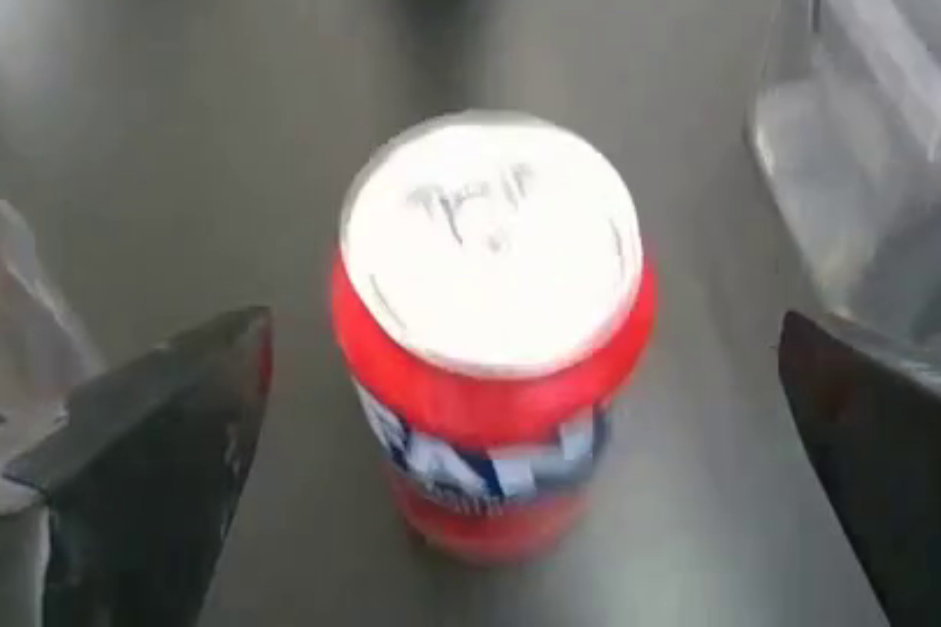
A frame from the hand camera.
State the lateral offset of the can at pixel (491, 337) with respect to the gripper tips.
5 millimetres to the left
How much further along its pointing direction must the tool tip go to reach the level of the can at pixel (491, 337)?
Roughly 11 millimetres
